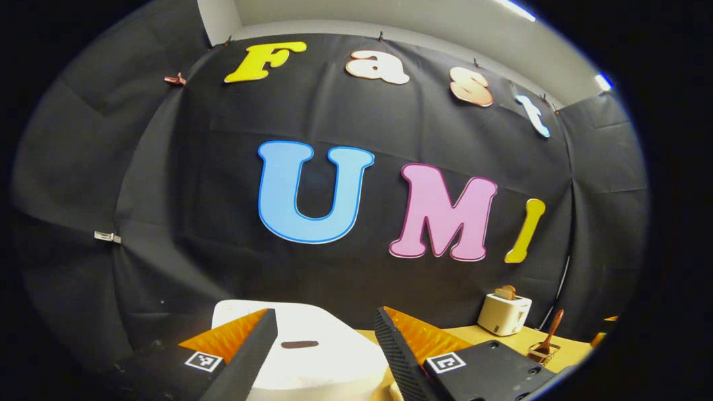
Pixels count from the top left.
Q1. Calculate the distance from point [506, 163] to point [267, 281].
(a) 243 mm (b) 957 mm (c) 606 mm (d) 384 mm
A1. b

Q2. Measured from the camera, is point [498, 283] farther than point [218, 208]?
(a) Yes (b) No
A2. a

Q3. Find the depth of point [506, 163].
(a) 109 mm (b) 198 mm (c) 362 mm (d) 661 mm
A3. d

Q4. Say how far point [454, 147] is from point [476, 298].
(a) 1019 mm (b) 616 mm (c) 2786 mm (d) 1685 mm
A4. b

